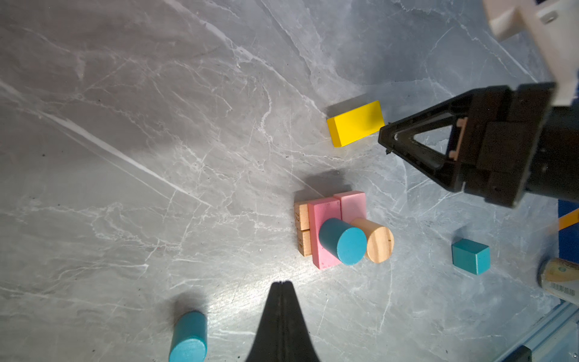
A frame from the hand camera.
Along the tool axis, the teal cube at (471, 253) sits beyond the tool tip by 0.139 metres.
The camera is separated from the blue cylinder at (342, 239) by 0.164 metres.
I need to move sideways to line up with the teal cube at (471, 253), and the move is 0.261 metres right.
Compared with the fingertips, the blue cylinder at (342, 239) sits off to the side by 0.051 metres right.
